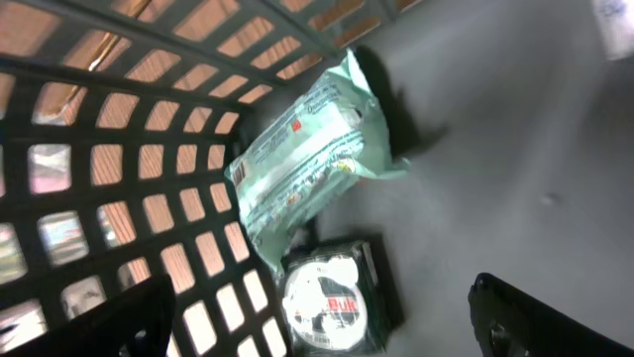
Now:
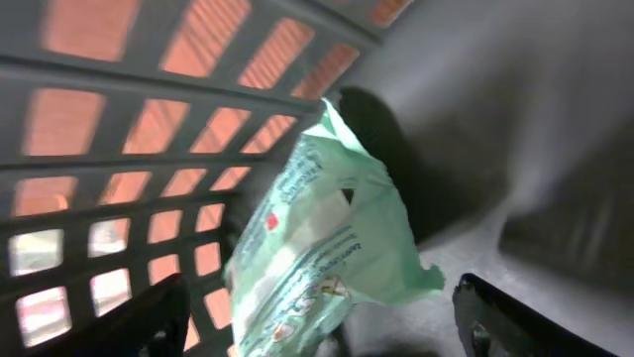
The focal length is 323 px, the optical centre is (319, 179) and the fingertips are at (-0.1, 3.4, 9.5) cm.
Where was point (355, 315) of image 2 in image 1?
[327, 211]
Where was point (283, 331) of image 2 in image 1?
[295, 199]
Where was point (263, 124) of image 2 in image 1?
[302, 56]
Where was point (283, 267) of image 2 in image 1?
[303, 155]
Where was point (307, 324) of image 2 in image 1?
[311, 196]
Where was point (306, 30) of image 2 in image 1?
[357, 2]
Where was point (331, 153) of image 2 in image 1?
[345, 86]
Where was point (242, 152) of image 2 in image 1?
[276, 74]
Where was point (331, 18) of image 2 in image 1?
out of view
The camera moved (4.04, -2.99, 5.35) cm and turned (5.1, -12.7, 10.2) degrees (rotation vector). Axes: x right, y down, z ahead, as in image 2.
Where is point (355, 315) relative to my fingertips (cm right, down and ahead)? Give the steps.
Same point in image 1: (327, 211)
Lens distortion: small
Corrected for the turn = (327, 211) rotated by (-5.1, 12.7, -10.2) degrees = (409, 233)
Shift in y = 233 - 315 = -82 px
Pixels from centre = 233 - 179 = 54 px
Depth = (focal length * move down - pixels from centre * move ahead) / shift = (323 * (-2.99) - 54 * 5.35) / (-82) = (-965.77 - 288.9) / (-82) = -1254.67 / (-82) = 15.3 cm
Right of the camera = (x - centre x) * depth / focal length = (355 - 319) * 15.3 / 323 = 1.7 cm
Down from the camera = (y - centre y) * depth / focal length = (315 - 179) * 15.3 / 323 = 6.4 cm
Offset = (right, down, depth) - fingertips = (1.7, 6.4, 15.3) - (-0.1, 3.4, 9.5) = (1.8, 3.0, 5.8) cm
Is that point where the fingertips would close? no
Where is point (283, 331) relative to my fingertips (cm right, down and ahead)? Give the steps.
Same point in image 1: (295, 199)
Lens distortion: small
Corrected for the turn = (295, 199) rotated by (-5.1, 12.7, -10.2) degrees = (373, 226)
Shift in y = 226 - 331 = -105 px
Pixels from centre = 226 - 179 = 47 px
Depth = (focal length * move down - pixels from centre * move ahead) / shift = (323 * (-2.99) - 47 * 5.35) / (-105) = (-965.77 - 251.45) / (-105) = -1217.22 / (-105) = 11.6 cm
Right of the camera = (x - centre x) * depth / focal length = (283 - 319) * 11.6 / 323 = -1.3 cm
Down from the camera = (y - centre y) * depth / focal length = (331 - 179) * 11.6 / 323 = 5.5 cm
Offset = (right, down, depth) - fingertips = (-1.3, 5.5, 11.6) - (-0.1, 3.4, 9.5) = (-1.2, 2.1, 2.1) cm
Is that point where the fingertips would close? no
